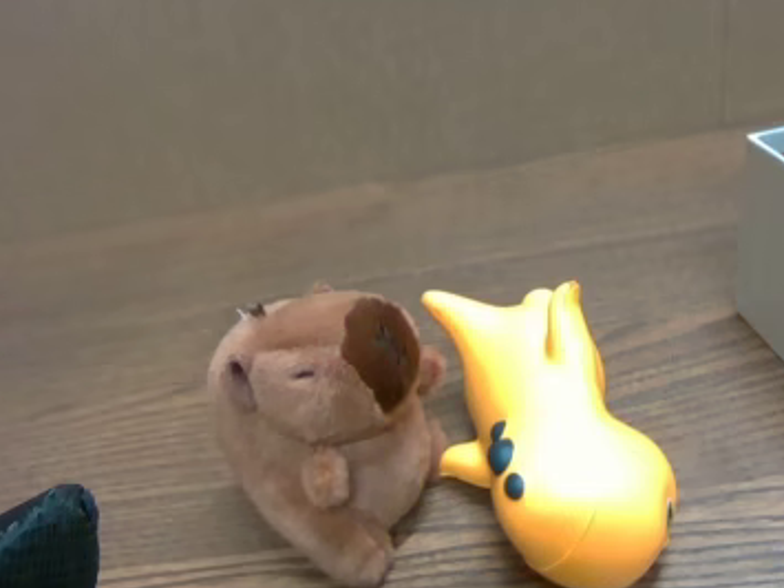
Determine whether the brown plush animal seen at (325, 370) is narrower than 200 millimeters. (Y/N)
Y

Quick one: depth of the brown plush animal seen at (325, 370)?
around 246 millimeters

